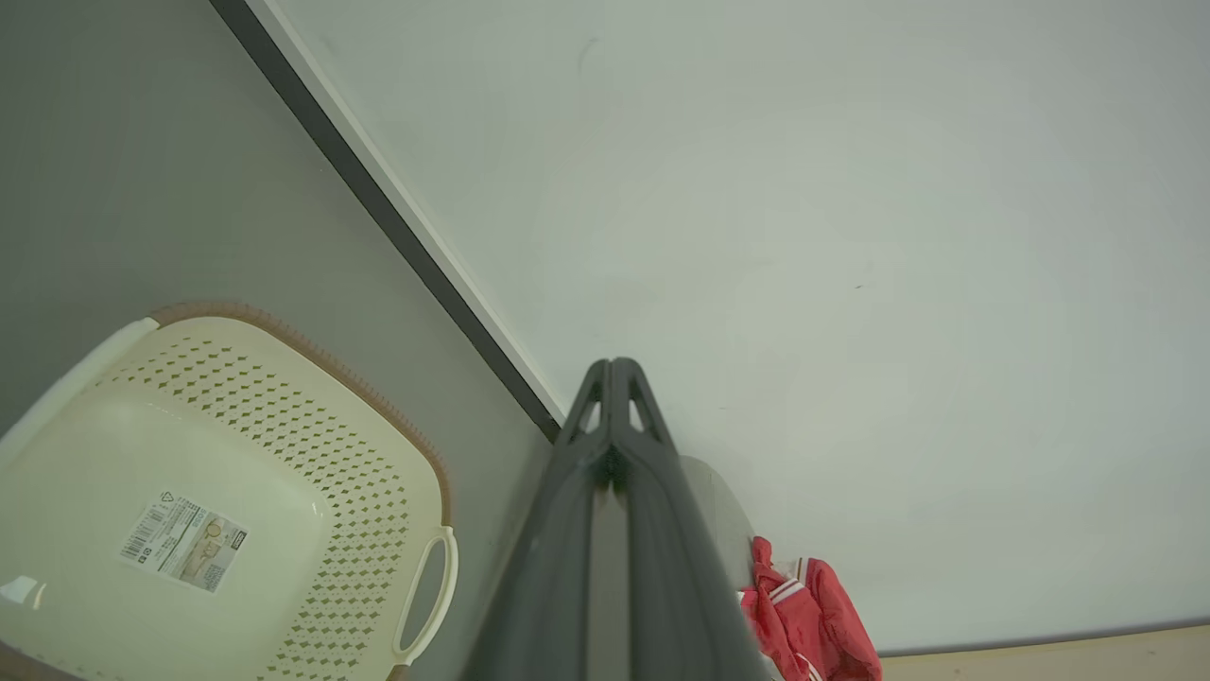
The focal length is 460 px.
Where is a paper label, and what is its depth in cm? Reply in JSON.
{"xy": [182, 542], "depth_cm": 35.6}
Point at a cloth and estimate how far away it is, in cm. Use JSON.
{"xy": [800, 611], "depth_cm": 59.2}
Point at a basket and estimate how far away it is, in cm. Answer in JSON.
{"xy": [224, 497], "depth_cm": 38.9}
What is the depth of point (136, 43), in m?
0.37
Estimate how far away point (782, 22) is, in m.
0.41
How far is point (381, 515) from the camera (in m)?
0.45
